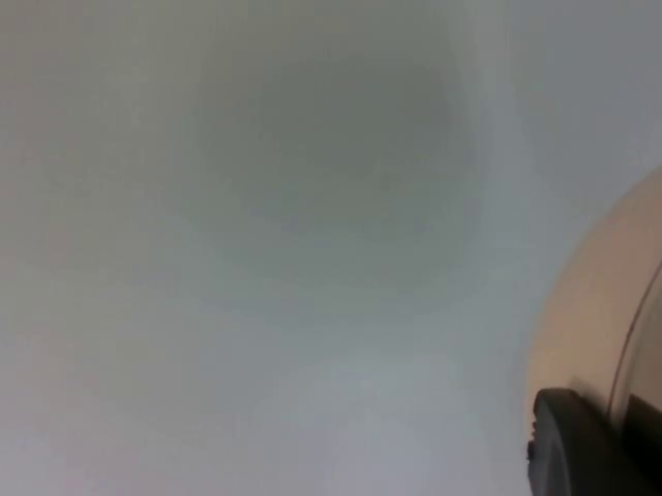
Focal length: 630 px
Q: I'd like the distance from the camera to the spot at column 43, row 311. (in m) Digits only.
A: 0.314
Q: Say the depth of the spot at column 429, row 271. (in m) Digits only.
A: 0.348
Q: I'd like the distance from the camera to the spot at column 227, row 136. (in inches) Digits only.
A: 12.8
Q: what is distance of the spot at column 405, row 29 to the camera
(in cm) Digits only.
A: 33.9
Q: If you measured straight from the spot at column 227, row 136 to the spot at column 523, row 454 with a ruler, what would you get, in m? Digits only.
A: 0.242
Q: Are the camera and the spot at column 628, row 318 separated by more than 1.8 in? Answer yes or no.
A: yes
